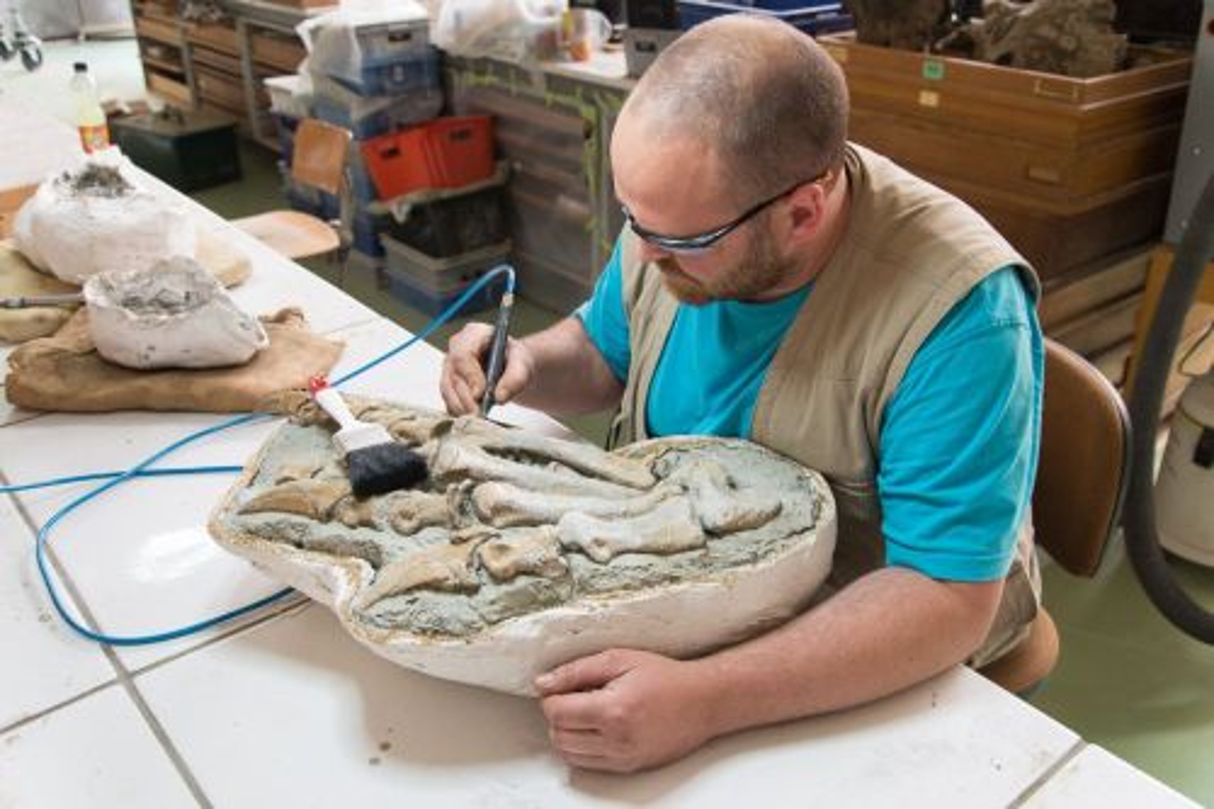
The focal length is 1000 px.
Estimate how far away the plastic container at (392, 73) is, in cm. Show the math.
Edges: (329, 77), (439, 55)
Physical size: about 39.0 cm
Size in the image = sqrt((439 - 329)^2 + (77 - 55)^2) = 112 px
Depth = focal length * physical size / size in the image = 1000 * 39.0 / 112 = 348.2 cm
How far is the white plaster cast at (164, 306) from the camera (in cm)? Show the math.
Edges: (88, 332), (262, 322)
Physical size: about 26.1 cm
Size in the image = sqrt((262 - 88)^2 + (332 - 322)^2) = 174 px
Depth = focal length * physical size / size in the image = 1000 * 26.1 / 174 = 150.0 cm
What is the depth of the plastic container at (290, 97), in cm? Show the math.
Edges: (264, 90), (312, 90)
Physical size: about 18.0 cm
Size in the image = 312 - 264 = 48 px
Depth = focal length * physical size / size in the image = 1000 * 18.0 / 48 = 375.0 cm
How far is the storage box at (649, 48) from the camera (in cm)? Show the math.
Edges: (675, 29), (630, 77)
Physical size: about 18.9 cm
Size in the image = sqrt((675 - 630)^2 + (77 - 29)^2) = 66 px
Depth = focal length * physical size / size in the image = 1000 * 18.9 / 66 = 286.4 cm
